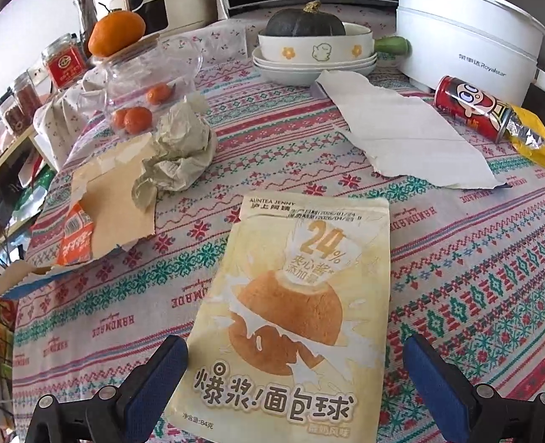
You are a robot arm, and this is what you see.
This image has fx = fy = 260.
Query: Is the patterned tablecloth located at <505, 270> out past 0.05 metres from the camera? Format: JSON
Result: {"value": true}
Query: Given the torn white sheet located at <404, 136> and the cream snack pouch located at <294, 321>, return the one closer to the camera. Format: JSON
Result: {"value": "cream snack pouch"}
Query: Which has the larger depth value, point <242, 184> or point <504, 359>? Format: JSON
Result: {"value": "point <242, 184>"}
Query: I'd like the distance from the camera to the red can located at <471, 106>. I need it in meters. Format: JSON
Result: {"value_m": 0.194}
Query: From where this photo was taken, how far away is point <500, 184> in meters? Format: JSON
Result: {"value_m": 0.160}
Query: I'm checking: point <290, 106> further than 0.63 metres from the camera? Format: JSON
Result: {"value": false}
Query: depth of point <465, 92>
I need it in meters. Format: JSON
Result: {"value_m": 0.194}
